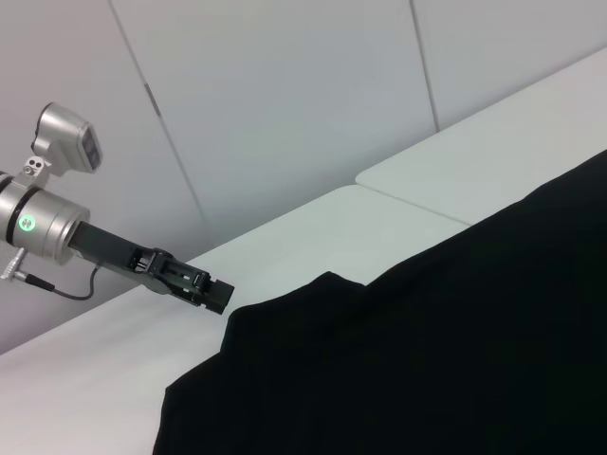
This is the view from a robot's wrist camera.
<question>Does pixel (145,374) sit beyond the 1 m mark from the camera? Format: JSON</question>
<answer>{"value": false}</answer>
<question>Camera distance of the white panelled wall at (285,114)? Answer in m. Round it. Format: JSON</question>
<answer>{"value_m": 0.82}</answer>
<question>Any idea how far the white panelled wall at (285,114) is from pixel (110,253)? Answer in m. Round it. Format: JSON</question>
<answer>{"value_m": 0.38}</answer>
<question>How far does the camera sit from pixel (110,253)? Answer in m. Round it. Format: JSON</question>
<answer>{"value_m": 0.51}</answer>
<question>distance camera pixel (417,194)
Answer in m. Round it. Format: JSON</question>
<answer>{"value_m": 0.73}</answer>
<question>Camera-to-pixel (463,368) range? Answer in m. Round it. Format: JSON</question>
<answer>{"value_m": 0.43}</answer>
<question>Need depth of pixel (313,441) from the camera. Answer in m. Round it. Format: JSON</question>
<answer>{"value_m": 0.42}</answer>
